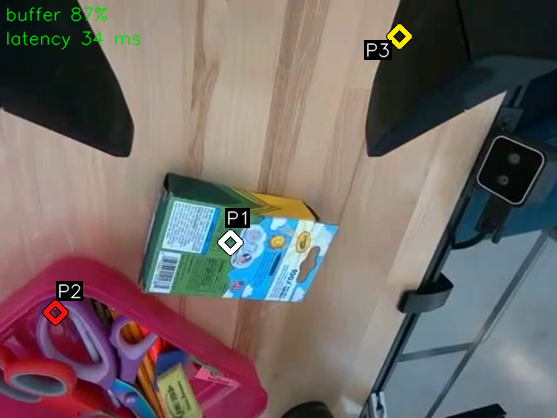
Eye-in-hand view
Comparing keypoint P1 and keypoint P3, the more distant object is keypoint P1.
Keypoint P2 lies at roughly 9.4 inches from the camera.
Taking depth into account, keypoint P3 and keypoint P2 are 9.9 inches apart.
